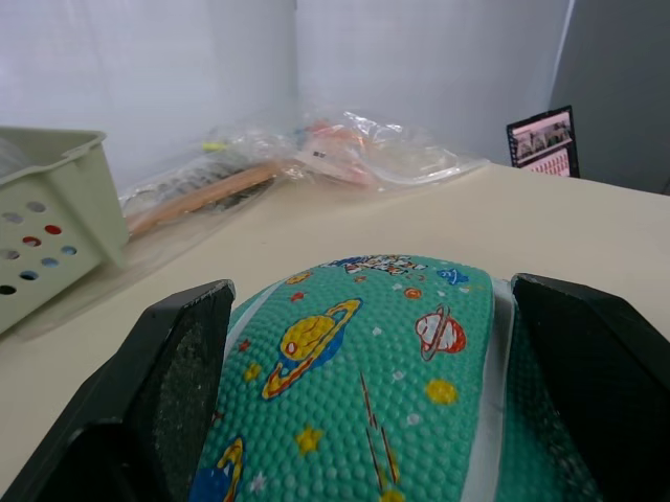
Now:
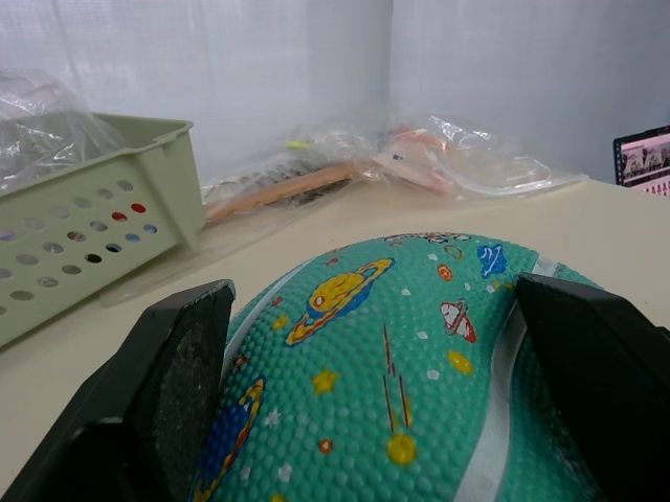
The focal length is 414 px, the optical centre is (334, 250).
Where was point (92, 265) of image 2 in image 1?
[6, 297]
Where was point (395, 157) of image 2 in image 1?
[315, 154]
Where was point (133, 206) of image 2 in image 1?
[47, 228]
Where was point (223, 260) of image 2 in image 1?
[154, 275]
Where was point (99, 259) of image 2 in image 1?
[13, 290]
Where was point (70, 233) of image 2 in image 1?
out of view
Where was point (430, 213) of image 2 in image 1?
[356, 207]
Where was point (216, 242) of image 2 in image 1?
[143, 256]
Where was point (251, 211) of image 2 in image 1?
[176, 220]
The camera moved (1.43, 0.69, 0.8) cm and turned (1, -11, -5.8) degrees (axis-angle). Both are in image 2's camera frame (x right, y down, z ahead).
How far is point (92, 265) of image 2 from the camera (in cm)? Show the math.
Same point in image 1: (6, 297)
Lens distortion: too large to triangulate
Estimated depth ≈ 34.7 cm
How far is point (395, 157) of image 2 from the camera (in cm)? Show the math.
Same point in image 1: (315, 154)
Lens distortion: small
Without the rotation = (315, 154) rotated by (-1, 11, 5.8) degrees = (404, 163)
Disparity in x = 404 - 395 = 9 px, too small to triangulate
Estimated depth ≈ 56.8 cm
